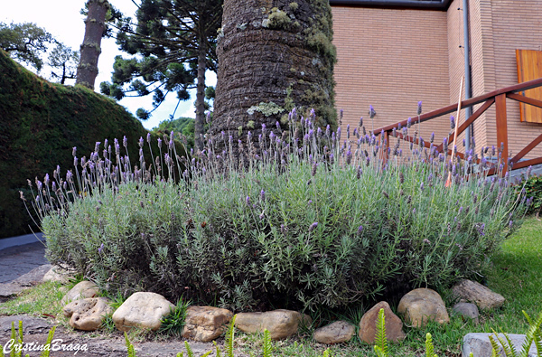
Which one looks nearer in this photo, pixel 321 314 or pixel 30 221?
pixel 321 314

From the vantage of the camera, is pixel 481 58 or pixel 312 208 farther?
pixel 481 58

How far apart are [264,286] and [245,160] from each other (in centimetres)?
159

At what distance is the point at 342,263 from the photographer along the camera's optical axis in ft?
8.04

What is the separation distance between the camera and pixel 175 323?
2643mm

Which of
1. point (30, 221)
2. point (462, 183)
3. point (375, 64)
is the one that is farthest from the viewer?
point (375, 64)

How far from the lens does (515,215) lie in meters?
4.21

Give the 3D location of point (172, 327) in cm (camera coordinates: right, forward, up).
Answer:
(-66, 269, -100)

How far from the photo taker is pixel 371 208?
267 cm

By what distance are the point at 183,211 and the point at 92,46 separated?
906cm

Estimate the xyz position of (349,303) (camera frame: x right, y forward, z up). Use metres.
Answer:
(0.54, 2.76, -0.86)

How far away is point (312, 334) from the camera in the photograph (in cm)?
257

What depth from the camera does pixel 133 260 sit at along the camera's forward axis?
311 cm

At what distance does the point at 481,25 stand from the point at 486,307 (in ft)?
31.7

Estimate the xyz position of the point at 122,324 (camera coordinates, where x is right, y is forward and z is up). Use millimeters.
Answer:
(-996, 2678, -975)

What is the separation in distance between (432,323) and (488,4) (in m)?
10.6

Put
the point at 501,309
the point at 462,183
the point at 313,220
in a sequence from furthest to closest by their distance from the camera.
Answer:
the point at 462,183, the point at 501,309, the point at 313,220

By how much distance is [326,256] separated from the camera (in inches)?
97.0

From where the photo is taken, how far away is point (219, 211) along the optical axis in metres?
2.84

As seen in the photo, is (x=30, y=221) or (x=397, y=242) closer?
(x=397, y=242)

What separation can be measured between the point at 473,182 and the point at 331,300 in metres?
3.20

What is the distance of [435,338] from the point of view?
2400 mm

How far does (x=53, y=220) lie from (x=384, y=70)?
10612mm
